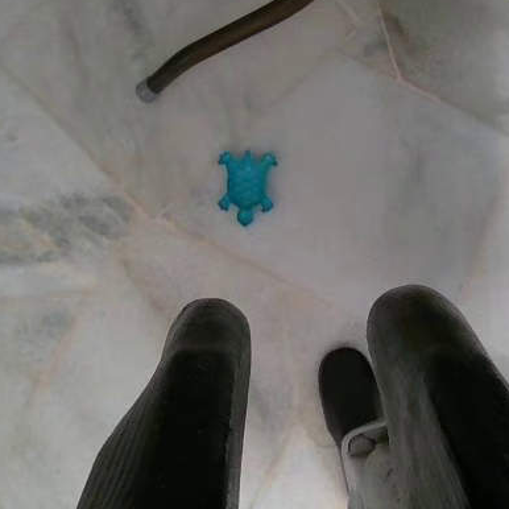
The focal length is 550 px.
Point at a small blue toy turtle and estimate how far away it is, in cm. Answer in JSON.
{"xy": [244, 185], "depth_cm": 65.8}
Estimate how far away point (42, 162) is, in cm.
68.3
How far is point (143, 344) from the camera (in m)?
0.667
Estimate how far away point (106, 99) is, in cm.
68.2
